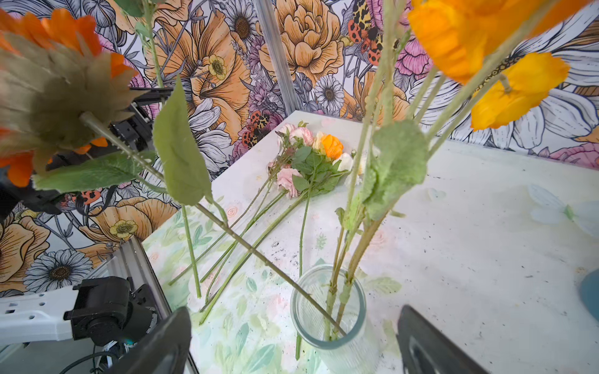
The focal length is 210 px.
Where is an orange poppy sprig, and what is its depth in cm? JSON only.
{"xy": [61, 79], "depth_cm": 9.8}
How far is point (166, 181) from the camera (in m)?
0.107
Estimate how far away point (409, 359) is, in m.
0.083
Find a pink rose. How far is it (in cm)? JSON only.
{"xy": [300, 133], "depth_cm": 61.0}
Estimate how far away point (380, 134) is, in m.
0.079
